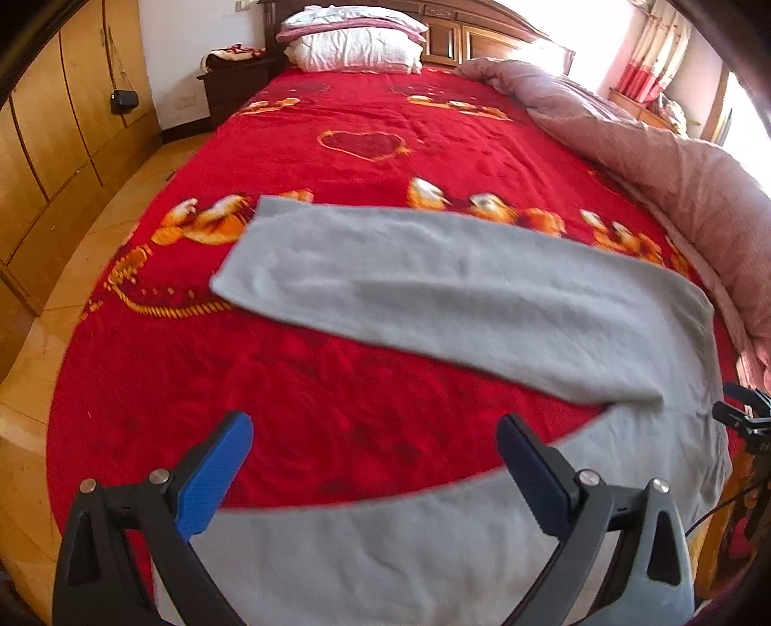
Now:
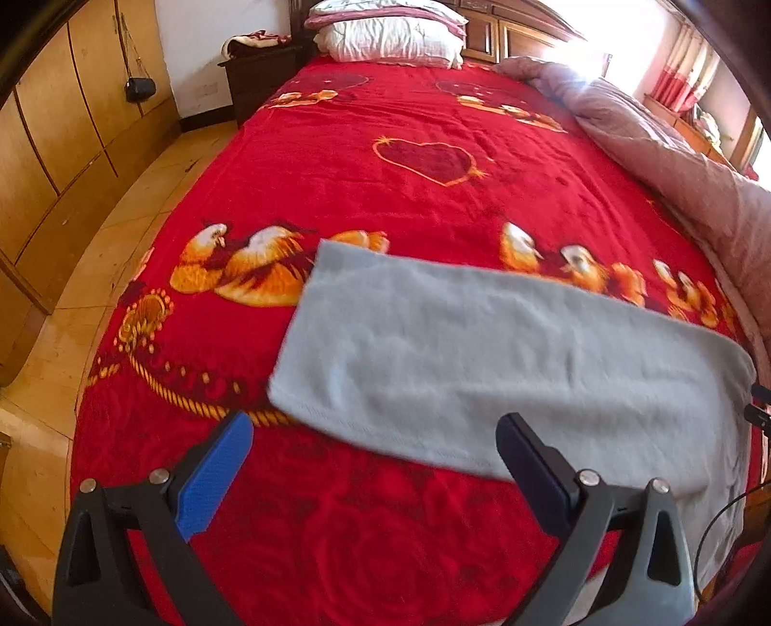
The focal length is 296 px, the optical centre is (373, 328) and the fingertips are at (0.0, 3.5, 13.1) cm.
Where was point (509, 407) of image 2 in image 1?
[394, 290]
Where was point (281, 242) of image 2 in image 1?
[235, 203]
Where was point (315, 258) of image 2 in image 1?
[256, 208]
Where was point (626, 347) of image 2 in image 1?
[532, 263]
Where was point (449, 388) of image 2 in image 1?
[346, 280]
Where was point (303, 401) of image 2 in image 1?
[234, 291]
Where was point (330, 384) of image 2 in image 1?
[255, 281]
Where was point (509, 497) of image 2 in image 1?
[399, 364]
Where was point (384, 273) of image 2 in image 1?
[306, 214]
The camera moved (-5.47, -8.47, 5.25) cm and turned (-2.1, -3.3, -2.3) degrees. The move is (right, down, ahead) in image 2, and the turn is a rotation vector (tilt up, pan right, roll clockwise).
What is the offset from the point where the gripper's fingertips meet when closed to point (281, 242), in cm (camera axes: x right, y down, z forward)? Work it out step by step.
Same point in image 1: (235, 203)
Lens distortion: too large to triangulate
Depth by eye ≈ 24.0 cm
Right of the camera ≈ -7.9 cm
Down from the camera ≈ -7.4 cm
Offset = (right, down, depth) − fingertips = (-7.9, -7.4, 24.0) − (0.0, 3.5, 13.1) = (-7.9, -10.9, 10.9) cm
Between the fingers? no
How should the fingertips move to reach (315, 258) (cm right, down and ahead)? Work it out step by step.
Same point in image 1: (256, 208)
Lens distortion: too large to triangulate
Depth by eye ≈ 22.4 cm
Right of the camera ≈ -4.5 cm
Down from the camera ≈ -5.5 cm
Offset = (right, down, depth) − fingertips = (-4.5, -5.5, 22.4) − (0.0, 3.5, 13.1) = (-4.5, -9.0, 9.3) cm
Between the fingers? no
